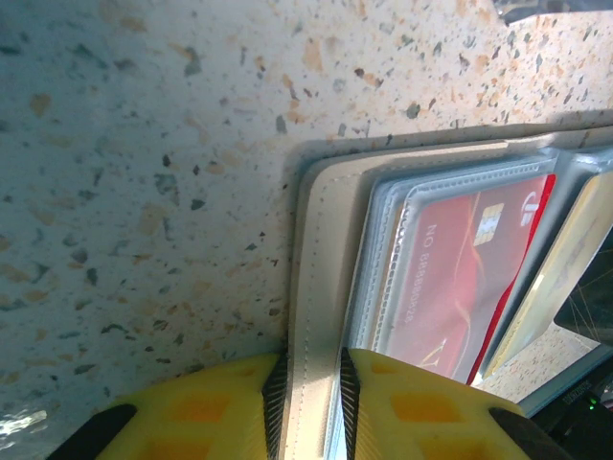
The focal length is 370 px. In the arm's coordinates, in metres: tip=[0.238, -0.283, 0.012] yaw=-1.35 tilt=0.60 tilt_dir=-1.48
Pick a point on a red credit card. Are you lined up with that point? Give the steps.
Red credit card: at (471, 241)
Spot straight below the gripper: (311, 366)
Offset right in the picture ≈ 0.042 m
Offset up in the picture ≈ 0.026 m
Picture right, in the arm's axes = (cos(yaw), sin(yaw)) = (cos(-1.35), sin(-1.35)) = (0.219, -0.976)
Picture up, in the arm's axes = (-sin(yaw), cos(yaw)) = (0.976, 0.219)
Move = offset right × picture right + offset up × picture up = 0.042 × (0.219, -0.976) + 0.026 × (0.976, 0.219) = (0.035, -0.035) m
Goal = tip + move = (0.238, -0.283) + (0.035, -0.035) = (0.273, -0.318) m
Length of the move = √(0.035² + (-0.035)²) = 0.049 m
Lined up (within 0.02 m)? 0.049 ≥ 0.02, so no
